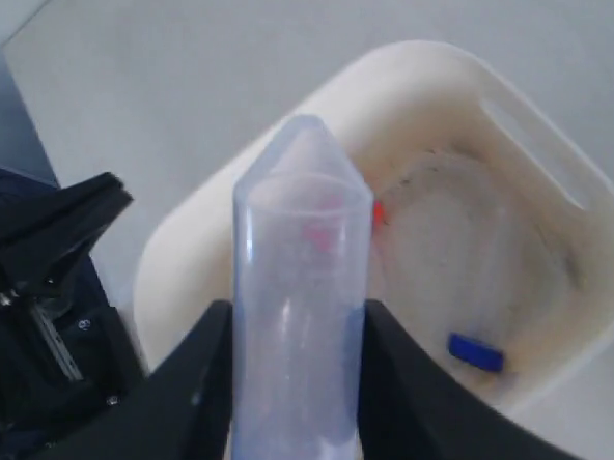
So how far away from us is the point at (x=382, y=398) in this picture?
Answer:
About 8.5 cm.
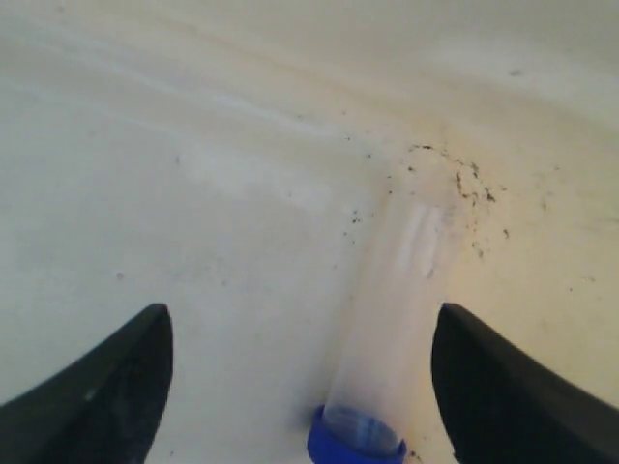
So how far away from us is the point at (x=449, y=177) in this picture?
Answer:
About 18.1 cm.
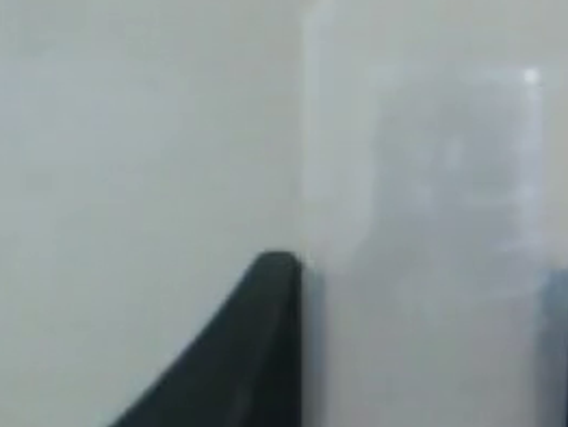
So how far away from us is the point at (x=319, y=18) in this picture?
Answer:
About 13.8 cm.
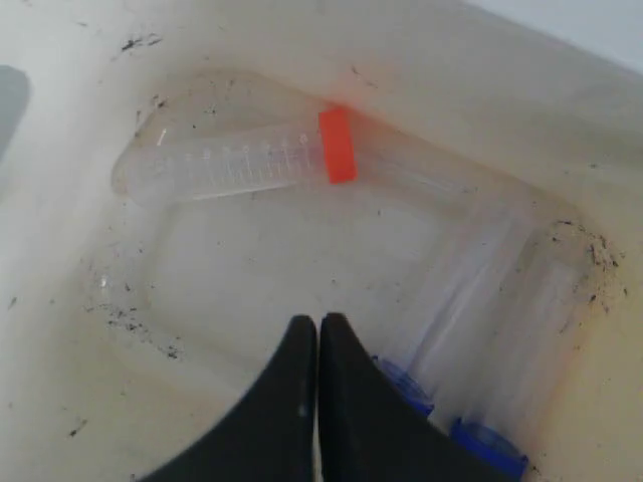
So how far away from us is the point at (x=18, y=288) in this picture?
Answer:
About 19.9 cm.
